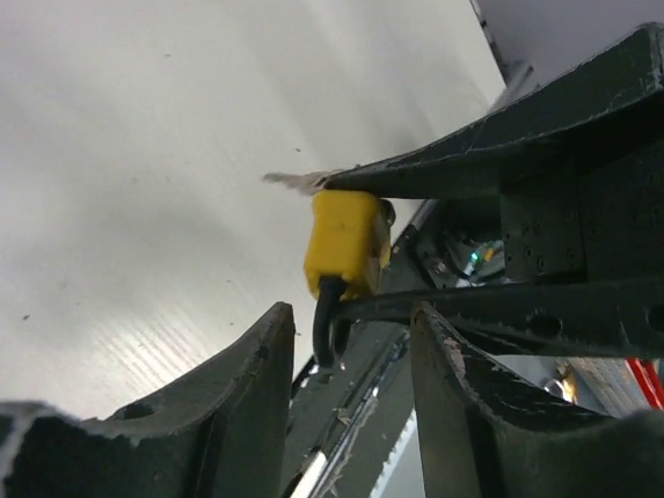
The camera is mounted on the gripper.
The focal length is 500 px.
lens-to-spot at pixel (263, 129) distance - 36.0 centimetres
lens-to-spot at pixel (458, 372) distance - 8.9 centimetres
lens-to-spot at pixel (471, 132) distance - 16.6 centimetres
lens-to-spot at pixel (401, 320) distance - 17.3 centimetres
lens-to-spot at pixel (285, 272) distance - 36.1 centimetres
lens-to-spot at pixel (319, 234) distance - 18.7 centimetres
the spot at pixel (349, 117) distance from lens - 42.3 centimetres
